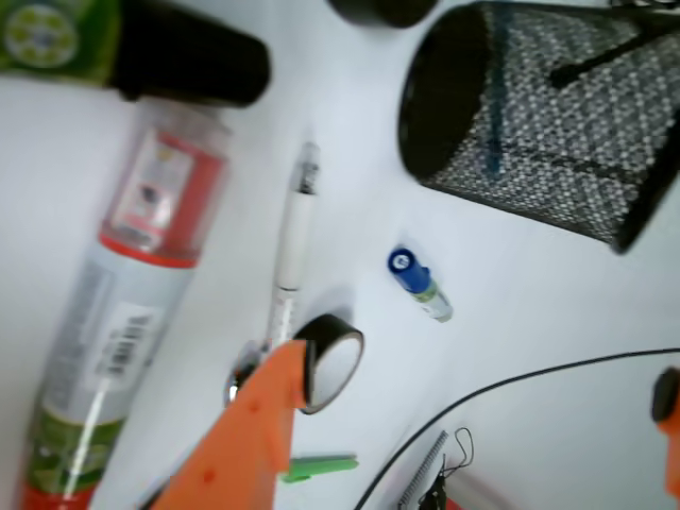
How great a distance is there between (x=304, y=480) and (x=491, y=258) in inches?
12.21

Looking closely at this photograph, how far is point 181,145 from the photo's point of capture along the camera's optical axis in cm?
7.7

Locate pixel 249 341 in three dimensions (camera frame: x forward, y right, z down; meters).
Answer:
(0.147, -0.042, 0.033)

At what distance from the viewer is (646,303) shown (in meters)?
0.53

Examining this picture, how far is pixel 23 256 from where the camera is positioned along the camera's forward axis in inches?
3.03

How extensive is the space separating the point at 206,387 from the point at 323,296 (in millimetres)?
64

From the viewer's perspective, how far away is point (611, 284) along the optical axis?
1.769 ft

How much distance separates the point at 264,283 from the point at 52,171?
75mm

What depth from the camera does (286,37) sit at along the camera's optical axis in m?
0.10

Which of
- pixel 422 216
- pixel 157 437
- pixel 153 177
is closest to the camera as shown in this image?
pixel 153 177

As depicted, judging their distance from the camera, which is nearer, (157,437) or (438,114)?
(157,437)

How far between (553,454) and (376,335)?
2.498ft

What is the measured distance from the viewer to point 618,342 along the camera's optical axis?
0.57 metres

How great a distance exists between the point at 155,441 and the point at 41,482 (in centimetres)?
4.4

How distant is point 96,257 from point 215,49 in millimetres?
51

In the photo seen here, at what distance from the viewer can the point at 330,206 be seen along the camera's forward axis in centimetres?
15.2

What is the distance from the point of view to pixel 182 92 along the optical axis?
7.3 cm

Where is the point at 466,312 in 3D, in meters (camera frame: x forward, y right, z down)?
(0.444, 0.141, 0.063)

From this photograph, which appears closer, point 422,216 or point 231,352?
point 231,352

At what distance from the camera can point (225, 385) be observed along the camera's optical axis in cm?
14.6

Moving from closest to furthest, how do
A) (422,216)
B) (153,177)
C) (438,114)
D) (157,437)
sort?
(153,177) < (157,437) < (438,114) < (422,216)

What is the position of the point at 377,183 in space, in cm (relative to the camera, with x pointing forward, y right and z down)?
(17.3, 1.2, -3.8)

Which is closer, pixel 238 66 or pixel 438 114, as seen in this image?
pixel 238 66
